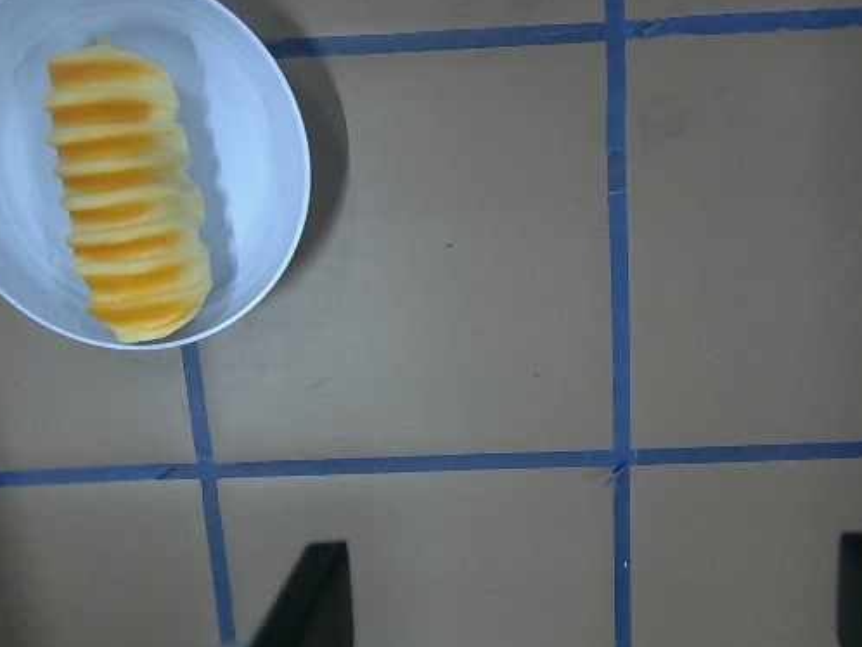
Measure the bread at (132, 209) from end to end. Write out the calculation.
Real size ≈ 15.1 cm
Edge pixels: (100, 40), (157, 338)
Size in pixels = sqrt((157 - 100)^2 + (338 - 40)^2) = 303 px
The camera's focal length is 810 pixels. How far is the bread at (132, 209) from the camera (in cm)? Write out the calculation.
Distance = focal length * real size / size in pixels = 810 * 15.1 / 303 = 40.4 cm
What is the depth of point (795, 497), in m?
0.468
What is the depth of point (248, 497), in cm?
47.9
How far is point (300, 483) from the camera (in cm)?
47.6
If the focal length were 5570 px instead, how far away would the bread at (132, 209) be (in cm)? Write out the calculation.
Distance = focal length * real size / size in pixels = 5570 * 15.1 / 303 = 277.6 cm
